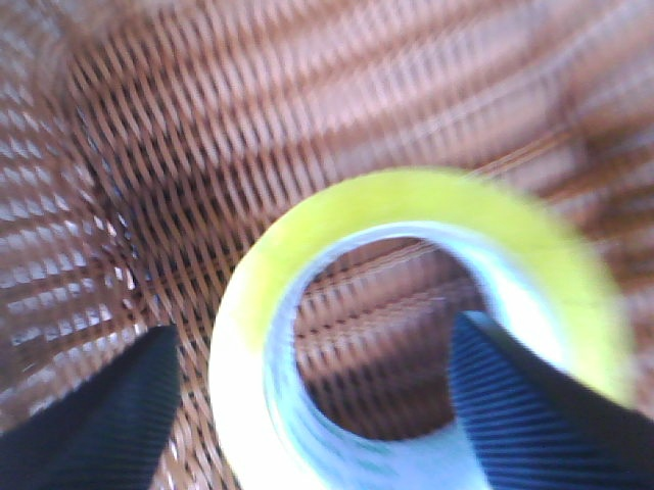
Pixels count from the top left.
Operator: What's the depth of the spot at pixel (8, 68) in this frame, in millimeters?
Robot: Approximately 185 millimeters.
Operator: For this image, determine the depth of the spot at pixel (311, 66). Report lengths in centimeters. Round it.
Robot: Approximately 20 centimeters.
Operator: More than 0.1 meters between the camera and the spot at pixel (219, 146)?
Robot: Yes.
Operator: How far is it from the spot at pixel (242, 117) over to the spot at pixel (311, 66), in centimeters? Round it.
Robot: Approximately 3 centimeters.
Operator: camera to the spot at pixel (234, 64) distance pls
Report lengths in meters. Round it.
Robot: Approximately 0.20 meters.
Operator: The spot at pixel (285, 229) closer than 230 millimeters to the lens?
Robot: Yes.
